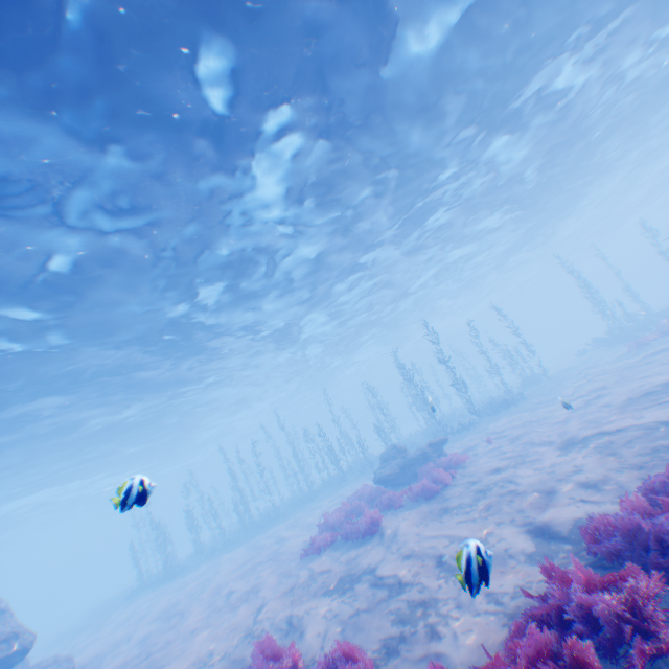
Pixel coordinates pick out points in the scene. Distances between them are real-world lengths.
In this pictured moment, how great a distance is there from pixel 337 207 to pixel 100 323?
12317 millimetres

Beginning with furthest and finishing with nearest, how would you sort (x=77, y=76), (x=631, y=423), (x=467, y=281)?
(x=467, y=281) → (x=631, y=423) → (x=77, y=76)

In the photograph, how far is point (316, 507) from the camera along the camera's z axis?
22906 millimetres

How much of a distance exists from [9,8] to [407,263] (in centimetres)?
2338

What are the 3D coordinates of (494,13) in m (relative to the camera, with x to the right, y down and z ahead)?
(5.21, -10.43, 10.85)

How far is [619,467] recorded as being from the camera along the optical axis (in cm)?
711

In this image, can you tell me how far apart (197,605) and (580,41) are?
27936 mm

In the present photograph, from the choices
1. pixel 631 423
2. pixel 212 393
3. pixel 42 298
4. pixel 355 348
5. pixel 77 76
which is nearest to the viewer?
pixel 77 76

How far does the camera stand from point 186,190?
1141 cm

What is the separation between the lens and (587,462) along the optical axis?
8133 mm

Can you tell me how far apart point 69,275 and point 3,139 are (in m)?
5.36

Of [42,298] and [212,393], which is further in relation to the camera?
[212,393]

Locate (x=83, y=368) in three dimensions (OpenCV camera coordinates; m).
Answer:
(-13.69, 1.85, 18.22)

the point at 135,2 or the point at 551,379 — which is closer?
the point at 135,2

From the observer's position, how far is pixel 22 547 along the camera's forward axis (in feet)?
206

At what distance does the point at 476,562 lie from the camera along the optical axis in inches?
152

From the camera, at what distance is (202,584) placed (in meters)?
17.1

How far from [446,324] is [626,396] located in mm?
50882

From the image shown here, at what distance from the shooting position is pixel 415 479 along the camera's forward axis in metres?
15.7

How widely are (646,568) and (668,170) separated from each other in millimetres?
52678

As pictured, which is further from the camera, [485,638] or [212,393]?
[212,393]

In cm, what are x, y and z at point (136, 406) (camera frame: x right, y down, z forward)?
(-1576, 570, 2661)

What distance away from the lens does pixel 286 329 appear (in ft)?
88.7
